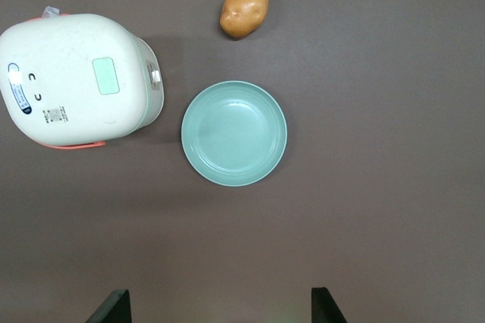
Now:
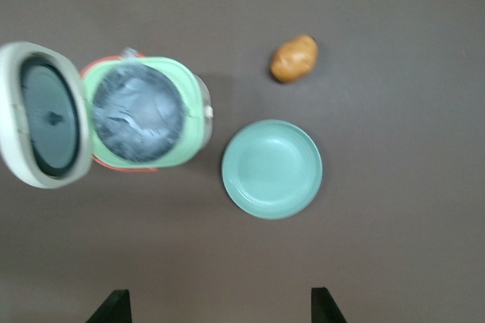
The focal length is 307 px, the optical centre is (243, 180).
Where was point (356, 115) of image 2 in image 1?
[317, 67]
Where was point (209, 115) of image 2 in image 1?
[157, 79]
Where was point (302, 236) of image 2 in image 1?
[275, 200]
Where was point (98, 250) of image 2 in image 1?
[63, 240]
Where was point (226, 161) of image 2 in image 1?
[186, 130]
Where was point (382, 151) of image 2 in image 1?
[348, 104]
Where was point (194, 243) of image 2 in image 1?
[163, 221]
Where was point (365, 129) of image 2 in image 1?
[328, 81]
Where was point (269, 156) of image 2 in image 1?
[230, 120]
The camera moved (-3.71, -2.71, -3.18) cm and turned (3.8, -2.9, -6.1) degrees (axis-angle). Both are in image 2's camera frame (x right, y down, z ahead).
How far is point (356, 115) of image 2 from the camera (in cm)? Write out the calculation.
Same point in image 1: (317, 67)
Lens distortion: small
Without the rotation = (317, 67) rotated by (-3.8, 2.9, 6.1) degrees = (342, 97)
Shift in y = 97 − 115 = -18 px
Pixels from centre = 97 − 180 = -83 px
Depth = (focal length × move down − pixels from centre × move ahead) / shift = (307 × (-2.71) − (-83) × (-3.18)) / (-18) = (-831.97 − 263.94) / (-18) = -1095.91 / (-18) = 60.9 cm
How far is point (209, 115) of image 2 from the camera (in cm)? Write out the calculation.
Same point in image 1: (157, 79)
Lens distortion: small
Without the rotation = (157, 79) rotated by (-3.8, 2.9, 6.1) degrees = (185, 95)
Shift in x = 185 − 209 = -24 px
Pixels from centre = 185 − 243 = -58 px
Depth = (focal length × move right − pixels from centre × move ahead) / shift = (307 × (-3.71) − (-58) × (-3.18)) / (-24) = (-1138.97 − 184.44) / (-24) = -1323.41 / (-24) = 55.1 cm
